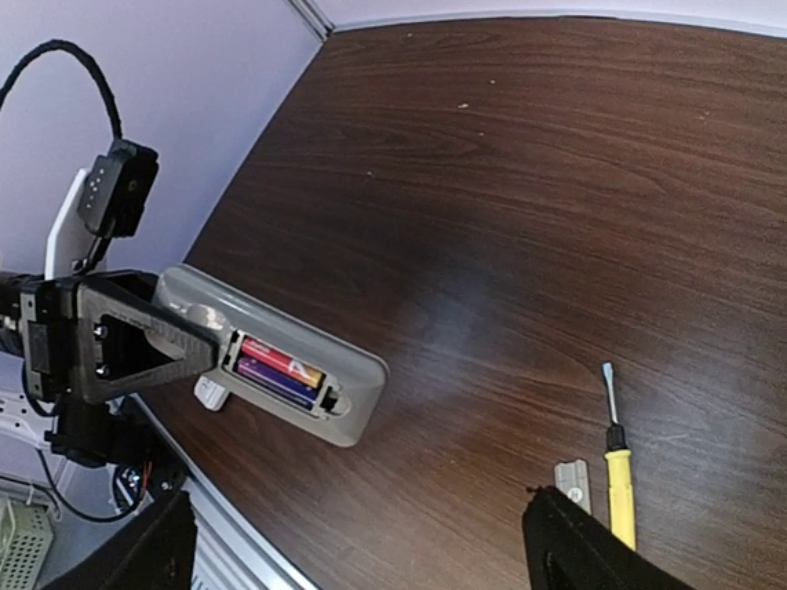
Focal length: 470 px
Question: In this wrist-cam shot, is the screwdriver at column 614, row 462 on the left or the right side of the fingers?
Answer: right

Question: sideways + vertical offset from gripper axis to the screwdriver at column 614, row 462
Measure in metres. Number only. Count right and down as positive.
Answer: 0.182, 0.148

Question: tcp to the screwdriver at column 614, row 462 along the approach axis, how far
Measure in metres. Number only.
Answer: 0.136

